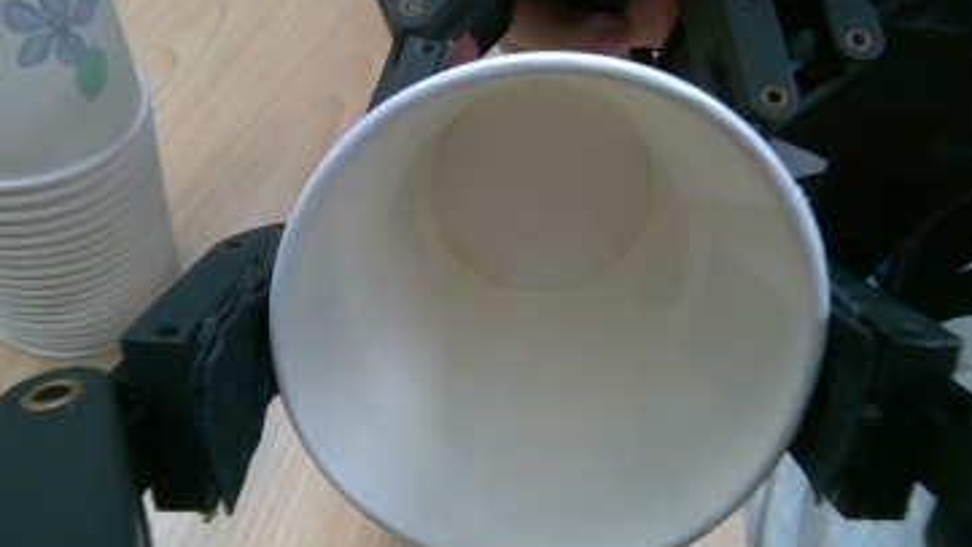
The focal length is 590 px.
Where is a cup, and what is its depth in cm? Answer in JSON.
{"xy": [545, 305], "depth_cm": 12.6}
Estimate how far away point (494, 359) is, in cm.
11.1
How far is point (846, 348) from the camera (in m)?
0.068
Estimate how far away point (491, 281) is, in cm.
13.2
